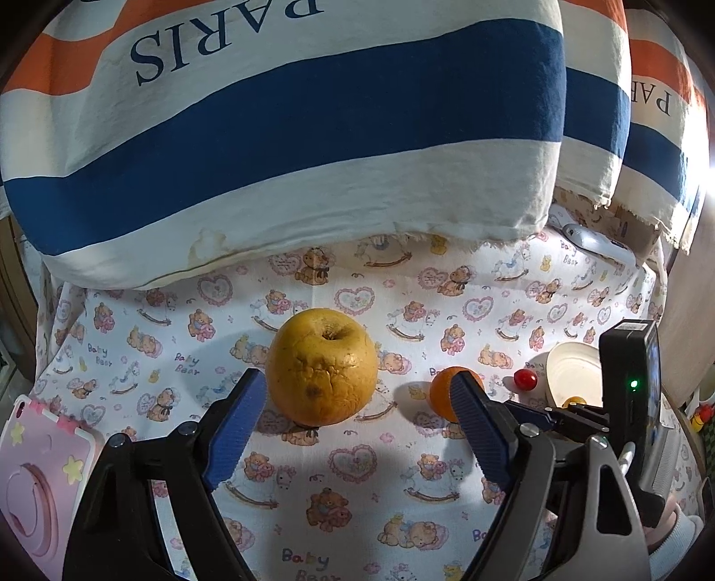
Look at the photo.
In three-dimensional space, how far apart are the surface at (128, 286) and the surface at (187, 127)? approximately 0.111 m
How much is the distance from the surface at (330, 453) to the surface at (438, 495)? approximately 0.089 m
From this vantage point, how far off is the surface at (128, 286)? approximately 0.140 m
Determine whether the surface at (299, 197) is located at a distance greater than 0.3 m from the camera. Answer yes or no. no
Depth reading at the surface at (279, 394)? approximately 0.178 m
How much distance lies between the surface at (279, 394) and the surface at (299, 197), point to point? approximately 0.130 m
